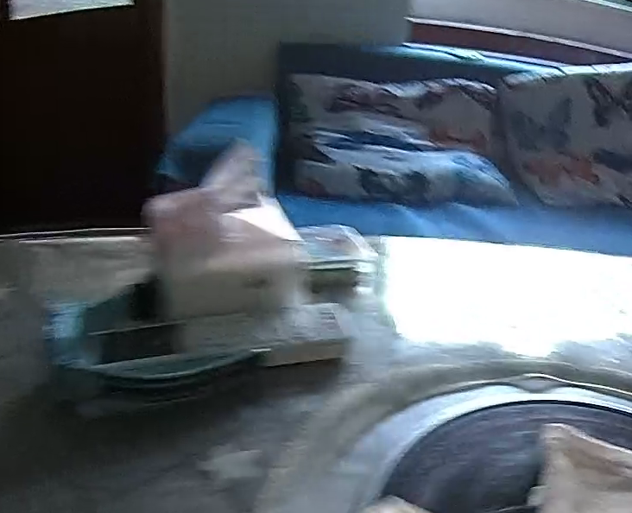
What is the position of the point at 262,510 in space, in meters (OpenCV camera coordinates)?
(-0.025, 0.111, 0.266)

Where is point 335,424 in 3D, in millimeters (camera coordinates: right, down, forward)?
(10, 87, 326)

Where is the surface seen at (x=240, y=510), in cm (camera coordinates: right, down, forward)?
(-3.5, 11.0, 26.6)

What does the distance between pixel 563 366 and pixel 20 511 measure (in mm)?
325

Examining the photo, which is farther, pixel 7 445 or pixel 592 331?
pixel 592 331

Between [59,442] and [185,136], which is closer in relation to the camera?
[59,442]

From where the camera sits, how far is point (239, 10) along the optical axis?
2.001 m

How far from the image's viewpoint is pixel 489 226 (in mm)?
1536

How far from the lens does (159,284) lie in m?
0.393

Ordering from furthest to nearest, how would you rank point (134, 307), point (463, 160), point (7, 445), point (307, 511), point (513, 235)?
point (463, 160), point (513, 235), point (134, 307), point (7, 445), point (307, 511)

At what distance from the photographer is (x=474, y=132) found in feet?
6.208

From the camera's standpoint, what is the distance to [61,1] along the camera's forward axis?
2.258m

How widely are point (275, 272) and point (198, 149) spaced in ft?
3.310

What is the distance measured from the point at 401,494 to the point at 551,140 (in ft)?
5.938

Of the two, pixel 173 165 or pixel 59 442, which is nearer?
pixel 59 442

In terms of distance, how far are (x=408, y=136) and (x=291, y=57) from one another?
1.528ft

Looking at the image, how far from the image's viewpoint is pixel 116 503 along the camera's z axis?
266mm

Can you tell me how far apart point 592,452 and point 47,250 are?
0.455m

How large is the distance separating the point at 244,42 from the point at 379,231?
3.131ft

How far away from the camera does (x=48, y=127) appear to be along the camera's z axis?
2.269 meters

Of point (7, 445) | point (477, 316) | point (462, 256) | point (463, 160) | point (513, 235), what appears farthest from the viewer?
point (463, 160)

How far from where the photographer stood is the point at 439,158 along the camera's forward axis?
5.769 feet

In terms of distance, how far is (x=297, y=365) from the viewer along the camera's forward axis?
1.222 feet
